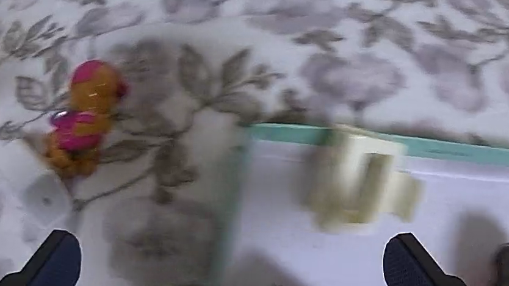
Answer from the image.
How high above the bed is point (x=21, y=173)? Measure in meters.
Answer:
It's 0.039 meters up.
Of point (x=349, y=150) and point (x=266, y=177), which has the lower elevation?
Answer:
It's point (x=266, y=177).
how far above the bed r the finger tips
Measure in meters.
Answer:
I'd estimate 0.073 meters.
